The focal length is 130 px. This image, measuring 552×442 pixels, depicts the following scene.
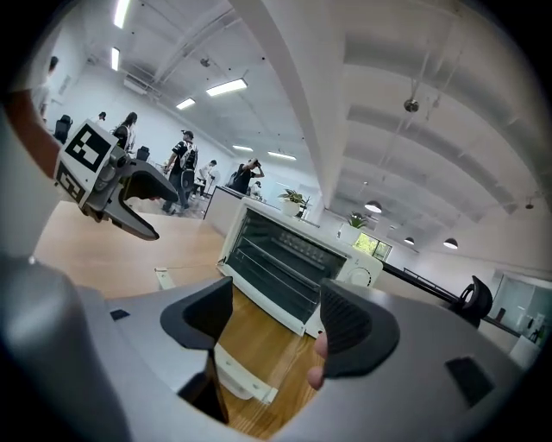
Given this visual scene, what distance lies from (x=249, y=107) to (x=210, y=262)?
427.3 centimetres

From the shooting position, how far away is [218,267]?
0.383 metres

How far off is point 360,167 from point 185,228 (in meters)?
4.476

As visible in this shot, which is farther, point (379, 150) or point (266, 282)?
point (379, 150)

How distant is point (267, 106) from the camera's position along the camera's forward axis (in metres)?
2.817

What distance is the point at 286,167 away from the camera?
5175 mm

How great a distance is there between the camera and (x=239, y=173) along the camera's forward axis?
2.434m

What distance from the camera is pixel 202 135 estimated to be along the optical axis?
170.17 inches

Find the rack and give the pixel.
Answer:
[277, 262]

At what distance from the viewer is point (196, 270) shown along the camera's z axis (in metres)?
0.348

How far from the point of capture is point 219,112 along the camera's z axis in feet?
11.708

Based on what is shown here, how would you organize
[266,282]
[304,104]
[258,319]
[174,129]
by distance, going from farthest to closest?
[174,129]
[304,104]
[266,282]
[258,319]

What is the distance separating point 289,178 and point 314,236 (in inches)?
199.77

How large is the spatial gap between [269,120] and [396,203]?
521.6 centimetres

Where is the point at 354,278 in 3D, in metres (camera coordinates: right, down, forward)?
(0.166, 0.127, 0.242)

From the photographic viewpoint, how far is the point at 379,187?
3729 mm

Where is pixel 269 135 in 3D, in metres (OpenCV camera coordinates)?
(-0.253, -2.979, 4.208)

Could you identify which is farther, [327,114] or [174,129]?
[174,129]
